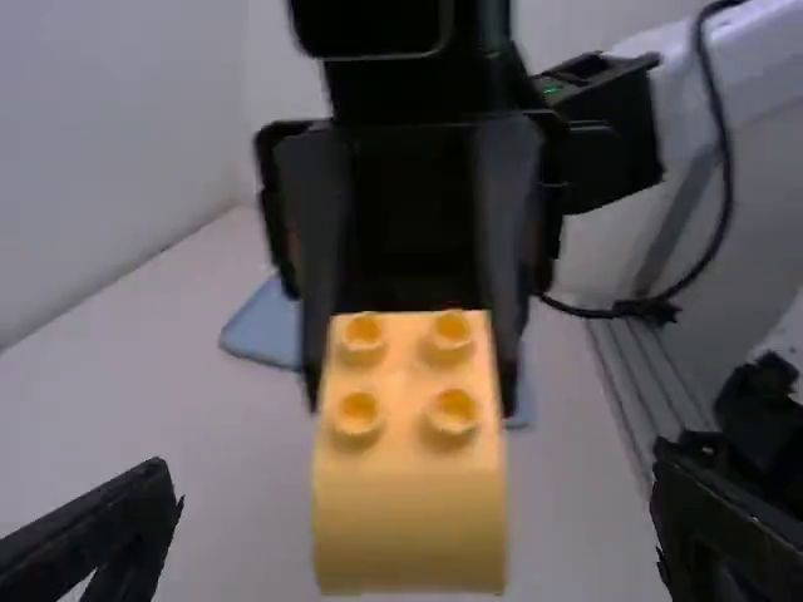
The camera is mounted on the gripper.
(1) gap between jaw tips and the yellow block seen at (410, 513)? No need to be exact. Don't use digits.
Solution: nineteen millimetres
